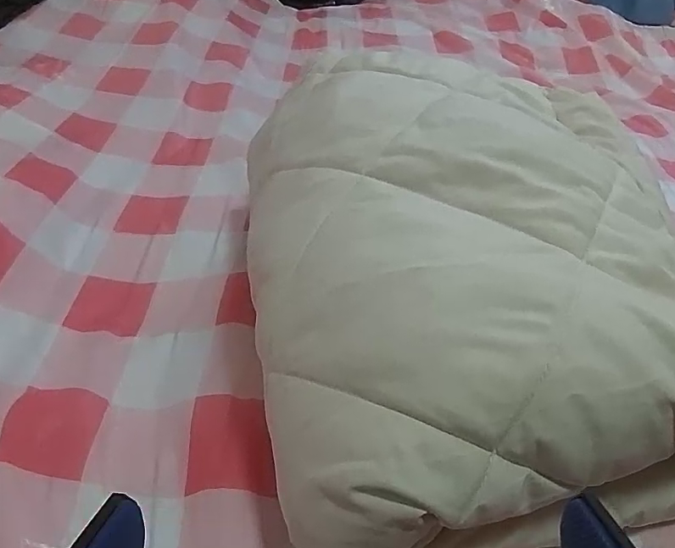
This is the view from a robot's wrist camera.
**Question:** how about the cream quilted padded garment at column 481, row 301, is it farther than 20 centimeters from the camera
**Answer:** No

**Question:** From where this photo was taken, how far away is the red-and-white checked plastic cover at column 14, row 276, in cm?
**Answer:** 29.6 centimeters

**Question:** How far does the camera sit from the surface at column 214, row 161, in cm?
**Answer:** 46.4 centimeters

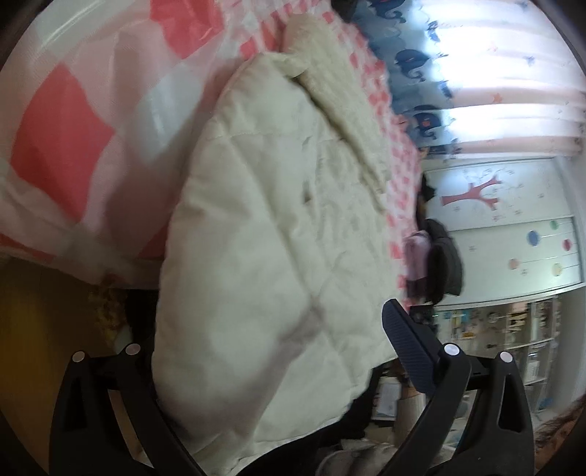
**Question:** how about the surface at column 130, row 166, is it farther than 4 centimeters from the camera
**Answer:** Yes

**Question:** From where this photo was taken, how far away is the surface at column 442, row 371, in cm?
**Answer:** 6.2 centimeters

**Question:** How far does the camera sit from the surface at column 475, row 235, in cm?
**Answer:** 139.0 centimeters

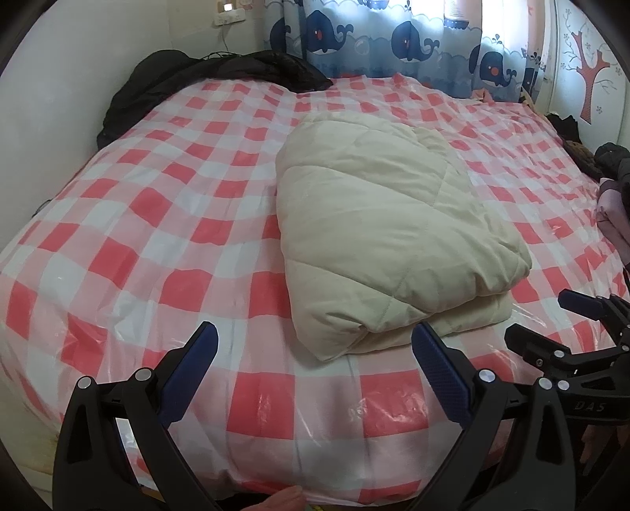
**Question:** how about the surface at column 511, row 311, is it farther than 9.2 centimeters from the camera
**Answer:** Yes

**Question:** From where this photo was taken, how far away is the red-and-white checked bed at column 158, row 244, in cm?
**Answer:** 26.4 centimeters

**Question:** How far does the camera sit from the cream quilted padded garment at column 390, row 228, in cm?
**Answer:** 16.6 centimeters

